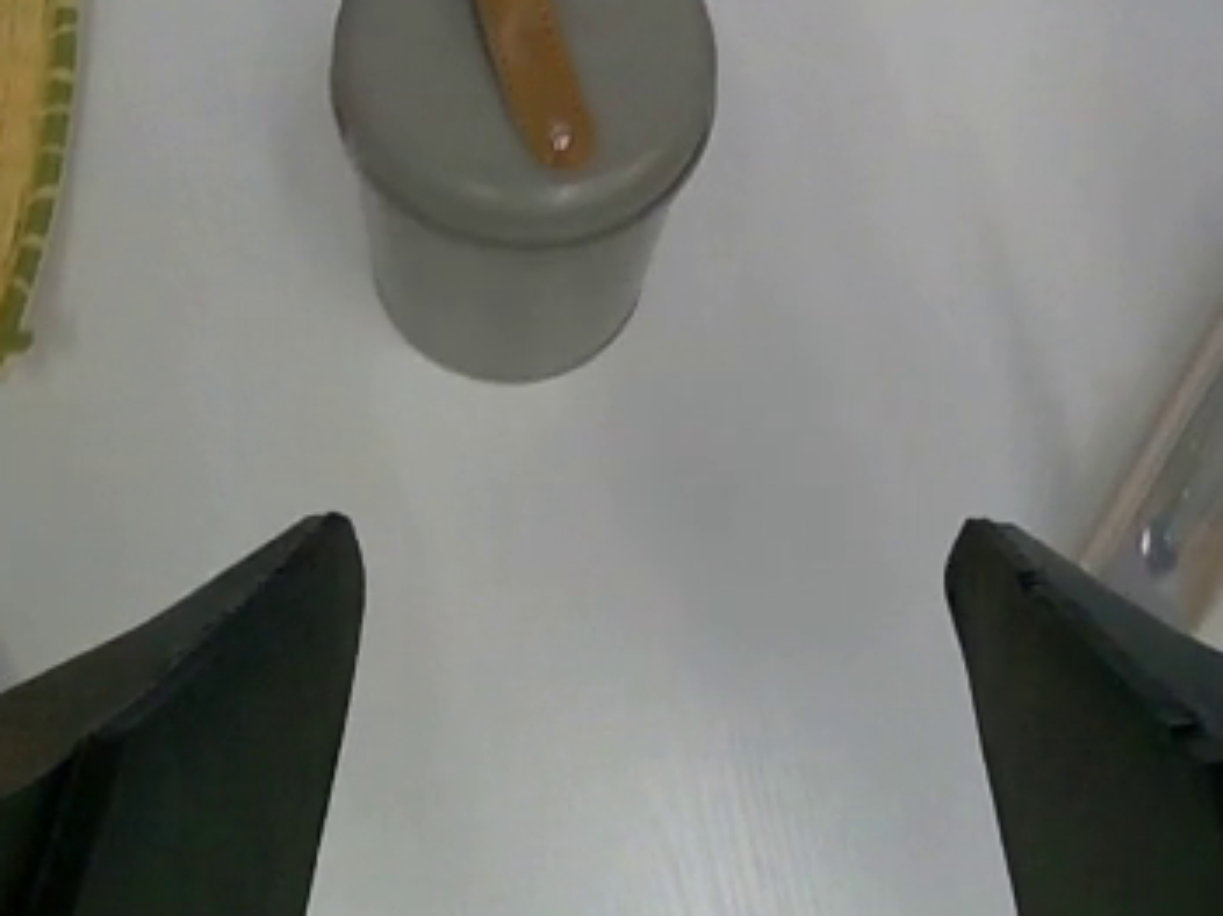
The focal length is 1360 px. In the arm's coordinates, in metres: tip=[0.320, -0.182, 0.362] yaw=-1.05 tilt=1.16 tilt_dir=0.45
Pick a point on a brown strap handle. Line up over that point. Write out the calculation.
Brown strap handle: pixel (520, 26)
Spot straight below the gripper: (520, 719)
Gap right in the picture ≈ -0.016 m
Gap up in the picture ≈ 0.172 m
Picture right, in the arm's axes = (cos(yaw), sin(yaw)) = (cos(-1.05), sin(-1.05)) = (0.498, -0.867)
Picture up, in the arm's axes = (-sin(yaw), cos(yaw)) = (0.867, 0.498)
Move = gap right × picture right + gap up × picture up = -0.016 × (0.498, -0.867) + 0.172 × (0.867, 0.498) = (0.141, 0.100) m
New position = tip + move = (0.320, -0.182) + (0.141, 0.100) = (0.461, -0.082) m
Distance to move = √(0.141² + 0.100²) = 0.173 m
Lined up already (within 0.02 m)? 0.173 ≥ 0.02, so no
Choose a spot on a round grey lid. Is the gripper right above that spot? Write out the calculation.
Round grey lid: pixel (437, 144)
Spot straight below the gripper: (520, 719)
Gap right in the picture ≈ -0.036 m
Gap up in the picture ≈ 0.140 m
Picture right, in the arm's axes = (cos(yaw), sin(yaw)) = (cos(-1.05), sin(-1.05)) = (0.498, -0.867)
Picture up, in the arm's axes = (-sin(yaw), cos(yaw)) = (0.867, 0.498)
Move = gap right × picture right + gap up × picture up = -0.036 × (0.498, -0.867) + 0.140 × (0.867, 0.498) = (0.103, 0.101) m
New position = tip + move = (0.320, -0.182) + (0.103, 0.101) = (0.423, -0.081) m
Distance to move = √(0.103² + 0.101²) = 0.144 m
Lined up (within 0.02 m)? 0.144 ≥ 0.02, so no
